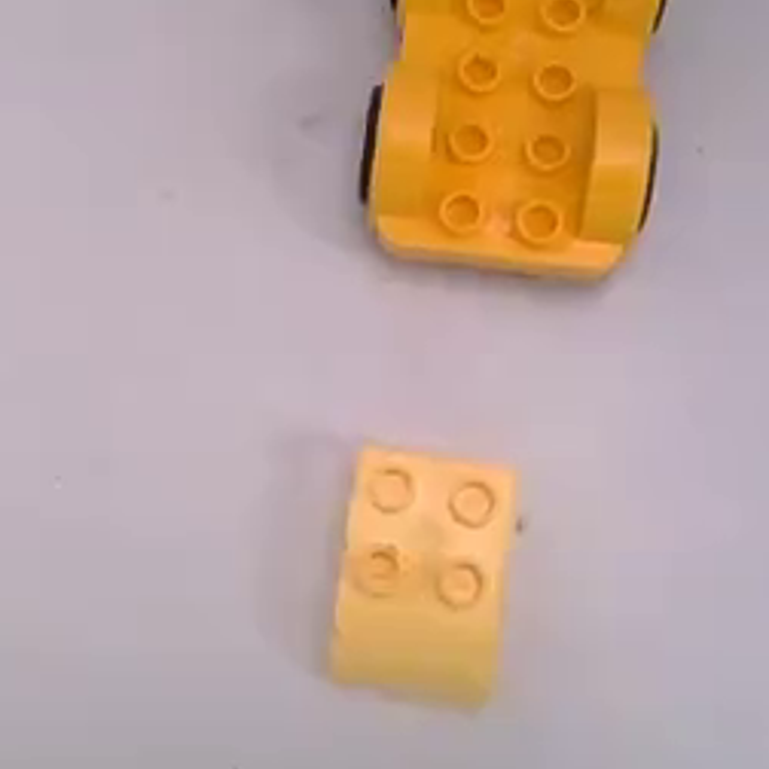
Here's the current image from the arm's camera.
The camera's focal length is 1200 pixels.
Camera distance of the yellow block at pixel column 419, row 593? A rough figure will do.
23cm
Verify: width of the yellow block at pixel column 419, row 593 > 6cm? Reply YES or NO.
NO
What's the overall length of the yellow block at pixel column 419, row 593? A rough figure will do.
5cm
